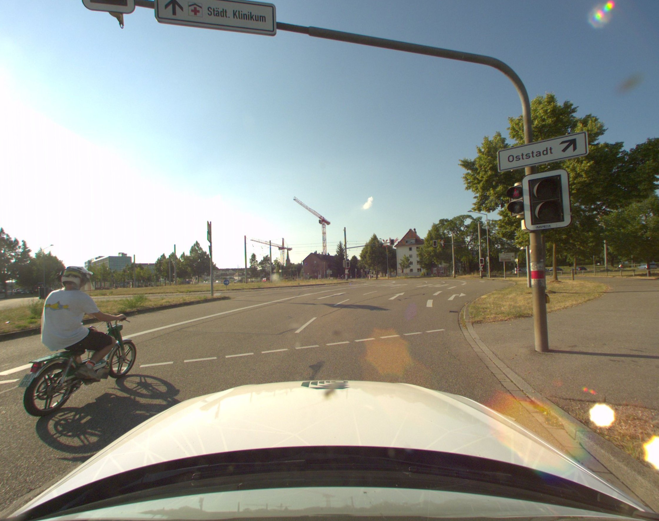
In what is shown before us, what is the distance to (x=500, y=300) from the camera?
13.0 metres

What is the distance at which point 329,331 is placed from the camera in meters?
7.47

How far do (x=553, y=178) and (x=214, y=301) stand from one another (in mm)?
16608

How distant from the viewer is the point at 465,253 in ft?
205

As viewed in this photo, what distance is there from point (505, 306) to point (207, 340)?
10097 mm

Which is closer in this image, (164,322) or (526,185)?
(526,185)

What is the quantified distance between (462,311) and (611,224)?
3044 cm

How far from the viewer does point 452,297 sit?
15793 millimetres

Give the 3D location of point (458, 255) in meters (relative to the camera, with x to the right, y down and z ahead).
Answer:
(26.93, -0.98, 61.05)

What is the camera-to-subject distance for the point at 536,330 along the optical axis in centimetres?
687

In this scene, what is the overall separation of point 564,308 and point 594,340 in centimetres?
502

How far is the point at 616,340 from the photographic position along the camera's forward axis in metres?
5.51

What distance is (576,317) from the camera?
26.4 ft

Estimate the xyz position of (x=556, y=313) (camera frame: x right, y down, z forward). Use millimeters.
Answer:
(6920, 1619, 8929)

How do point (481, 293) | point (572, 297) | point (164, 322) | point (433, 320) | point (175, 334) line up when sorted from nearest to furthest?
point (175, 334) < point (433, 320) < point (164, 322) < point (572, 297) < point (481, 293)

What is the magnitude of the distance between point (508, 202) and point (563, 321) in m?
4.37

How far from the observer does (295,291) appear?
2445 centimetres

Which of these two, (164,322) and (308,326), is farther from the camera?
(164,322)

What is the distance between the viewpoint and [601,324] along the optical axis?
7.06 m

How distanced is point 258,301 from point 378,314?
8772 millimetres

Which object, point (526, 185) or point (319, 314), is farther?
point (319, 314)

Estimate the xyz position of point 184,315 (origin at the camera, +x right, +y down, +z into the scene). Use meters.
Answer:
(-5.87, 2.18, 11.23)

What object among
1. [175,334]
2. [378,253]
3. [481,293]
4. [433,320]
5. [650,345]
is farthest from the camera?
[378,253]
